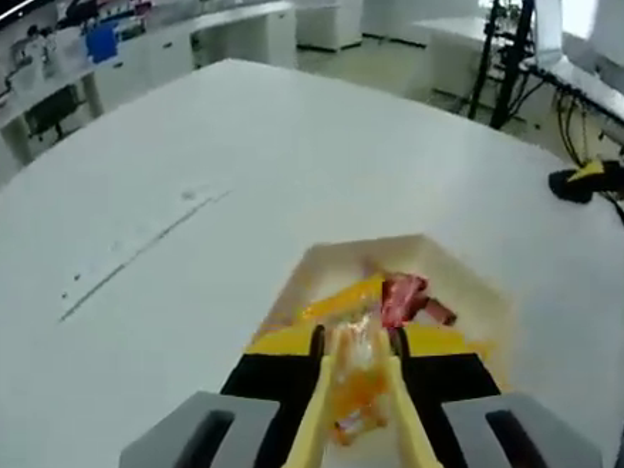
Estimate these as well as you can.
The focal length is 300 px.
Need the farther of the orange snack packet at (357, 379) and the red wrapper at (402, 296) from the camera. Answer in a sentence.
That's the red wrapper.
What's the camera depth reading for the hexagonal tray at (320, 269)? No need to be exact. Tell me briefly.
Roughly 290 mm from the viewpoint.
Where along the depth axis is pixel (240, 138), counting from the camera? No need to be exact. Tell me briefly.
Roughly 503 mm.
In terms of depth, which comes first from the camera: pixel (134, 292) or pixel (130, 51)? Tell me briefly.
Pixel (134, 292), I think.
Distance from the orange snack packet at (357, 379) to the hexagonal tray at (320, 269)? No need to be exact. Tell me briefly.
Just about 156 mm.
